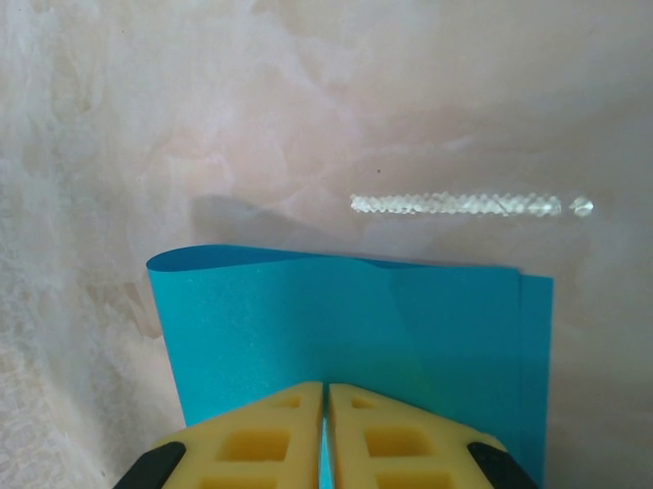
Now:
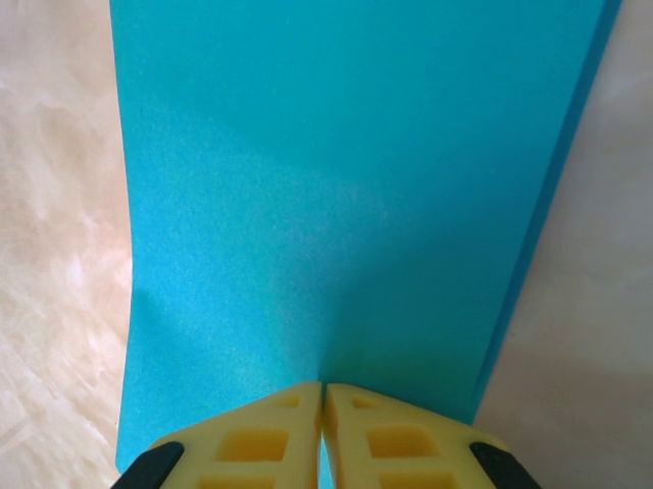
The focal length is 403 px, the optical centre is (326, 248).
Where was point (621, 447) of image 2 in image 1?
out of view
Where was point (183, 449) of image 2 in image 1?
on the gripper
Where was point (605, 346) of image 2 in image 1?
out of view
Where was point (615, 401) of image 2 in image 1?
out of view
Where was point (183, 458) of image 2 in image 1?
on the gripper
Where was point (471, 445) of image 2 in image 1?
on the gripper
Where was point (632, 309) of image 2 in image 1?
out of view
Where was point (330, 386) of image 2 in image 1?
on the gripper
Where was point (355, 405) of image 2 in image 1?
on the gripper
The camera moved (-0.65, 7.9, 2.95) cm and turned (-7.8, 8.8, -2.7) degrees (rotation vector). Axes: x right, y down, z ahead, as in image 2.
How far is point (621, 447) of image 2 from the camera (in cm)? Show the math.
Same point in image 1: out of view, so can't triangulate
Depth by eye ≈ 6.4 cm
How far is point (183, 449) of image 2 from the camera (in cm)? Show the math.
Same point in image 1: it moves with the camera, so can't triangulate
Depth by eye ≈ 6.2 cm
